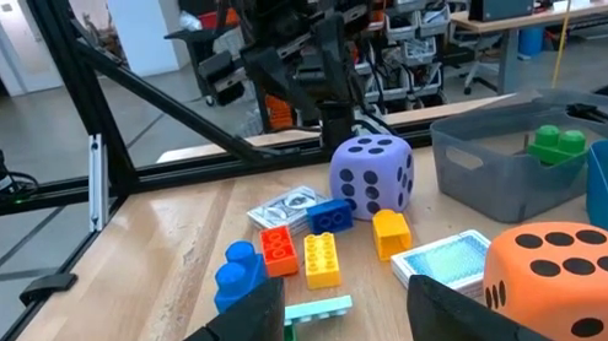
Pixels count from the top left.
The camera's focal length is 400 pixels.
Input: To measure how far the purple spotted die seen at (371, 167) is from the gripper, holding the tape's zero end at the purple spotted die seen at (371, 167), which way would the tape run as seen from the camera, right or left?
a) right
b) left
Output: b
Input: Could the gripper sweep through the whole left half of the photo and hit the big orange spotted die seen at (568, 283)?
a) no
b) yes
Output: a
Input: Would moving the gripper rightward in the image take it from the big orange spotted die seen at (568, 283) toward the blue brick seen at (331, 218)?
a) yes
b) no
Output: b
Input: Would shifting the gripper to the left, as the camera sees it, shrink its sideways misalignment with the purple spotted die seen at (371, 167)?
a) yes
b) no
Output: b
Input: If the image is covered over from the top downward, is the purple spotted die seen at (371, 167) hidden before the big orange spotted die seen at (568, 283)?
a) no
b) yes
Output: b
